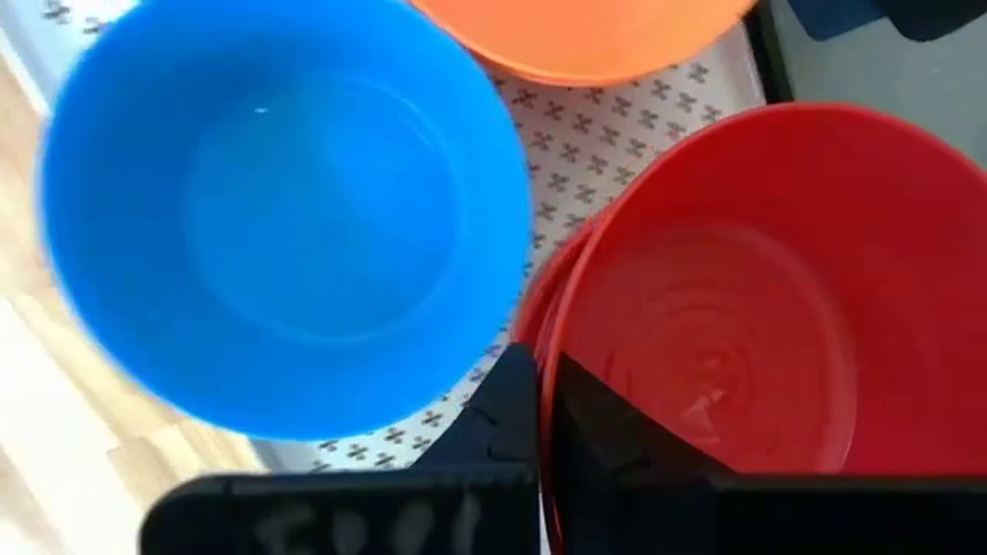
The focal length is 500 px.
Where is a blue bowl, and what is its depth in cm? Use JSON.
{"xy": [286, 198], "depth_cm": 16.9}
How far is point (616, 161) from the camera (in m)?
0.185
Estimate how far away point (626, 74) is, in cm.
12.8
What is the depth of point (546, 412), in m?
0.086
